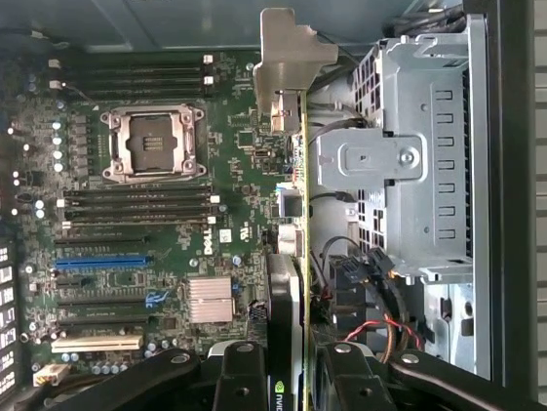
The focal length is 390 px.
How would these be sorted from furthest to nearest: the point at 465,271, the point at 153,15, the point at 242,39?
1. the point at 242,39
2. the point at 153,15
3. the point at 465,271

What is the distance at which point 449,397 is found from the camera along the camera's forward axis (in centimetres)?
8.9

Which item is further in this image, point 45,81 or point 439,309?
point 45,81

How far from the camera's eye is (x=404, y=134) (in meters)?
0.313

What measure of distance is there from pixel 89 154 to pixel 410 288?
32.4 centimetres

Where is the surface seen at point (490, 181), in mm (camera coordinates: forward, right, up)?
(246, 140, 16)

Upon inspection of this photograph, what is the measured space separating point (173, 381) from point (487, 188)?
0.756ft

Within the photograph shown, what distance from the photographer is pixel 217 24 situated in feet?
1.073

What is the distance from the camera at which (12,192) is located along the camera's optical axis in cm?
37.2

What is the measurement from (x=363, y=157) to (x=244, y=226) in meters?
0.142

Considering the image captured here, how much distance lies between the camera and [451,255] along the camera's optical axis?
31.6 centimetres

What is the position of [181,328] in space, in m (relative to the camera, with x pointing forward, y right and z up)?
(0.390, -0.093, -0.125)

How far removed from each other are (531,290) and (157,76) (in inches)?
14.23

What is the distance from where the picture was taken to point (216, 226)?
1.273ft

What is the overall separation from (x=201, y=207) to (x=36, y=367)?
0.234m

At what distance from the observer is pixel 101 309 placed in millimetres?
385

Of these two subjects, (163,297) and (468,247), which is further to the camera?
(163,297)

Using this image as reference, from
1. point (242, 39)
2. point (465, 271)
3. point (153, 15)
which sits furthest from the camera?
point (242, 39)

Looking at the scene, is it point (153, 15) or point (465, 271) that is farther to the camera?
point (153, 15)

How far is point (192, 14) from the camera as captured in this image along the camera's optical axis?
0.304 metres

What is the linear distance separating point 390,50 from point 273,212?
18.8 cm

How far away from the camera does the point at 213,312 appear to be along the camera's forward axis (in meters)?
0.387

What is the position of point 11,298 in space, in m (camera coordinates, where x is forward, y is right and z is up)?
(0.374, -0.259, -0.092)
